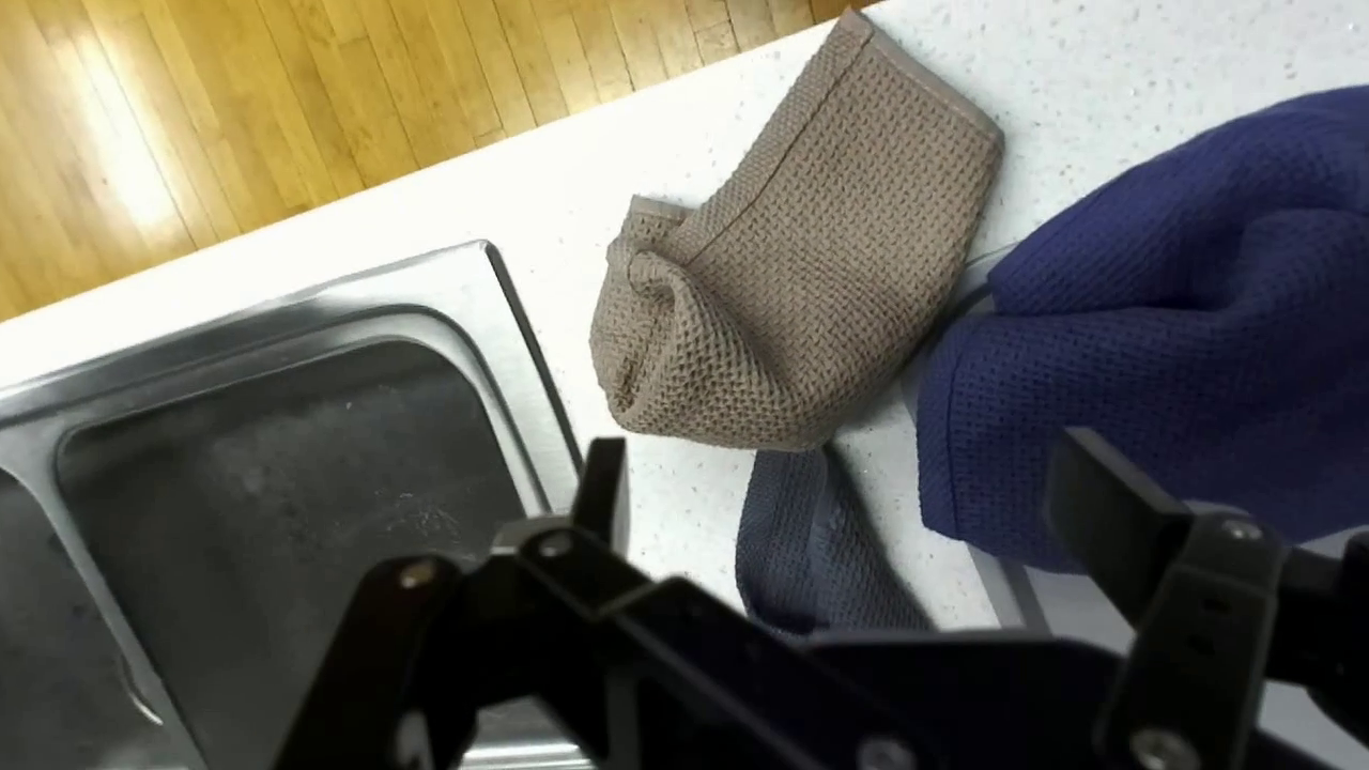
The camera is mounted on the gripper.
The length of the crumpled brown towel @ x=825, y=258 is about 20 centimeters.
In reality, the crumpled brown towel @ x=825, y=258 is 12 centimeters wide.
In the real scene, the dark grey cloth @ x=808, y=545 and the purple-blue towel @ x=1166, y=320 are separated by 20 centimeters, point to point.
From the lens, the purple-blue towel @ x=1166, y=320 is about 27 centimeters away.
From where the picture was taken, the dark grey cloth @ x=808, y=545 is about 40 centimeters away.
